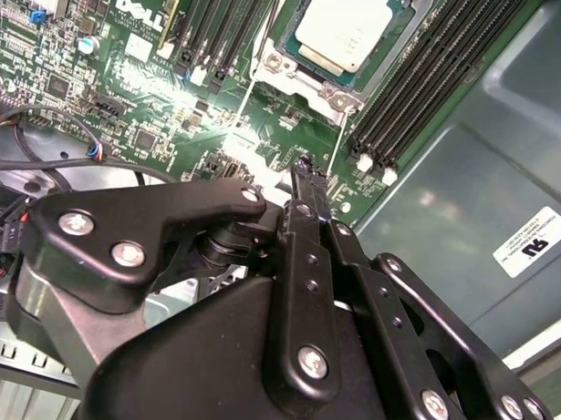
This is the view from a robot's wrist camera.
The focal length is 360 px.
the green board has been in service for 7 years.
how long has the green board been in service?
7 years

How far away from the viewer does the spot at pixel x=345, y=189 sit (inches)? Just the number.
10.3

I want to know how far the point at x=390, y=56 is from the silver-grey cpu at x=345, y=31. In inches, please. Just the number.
1.3

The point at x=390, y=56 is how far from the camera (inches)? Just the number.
8.3

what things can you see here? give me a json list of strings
["green circuit board", "cpu", "memory slots", "black robot gripper", "cables", "grey metal case", "white label"]

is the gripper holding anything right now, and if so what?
nothing that i can see

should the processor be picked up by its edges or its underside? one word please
edges

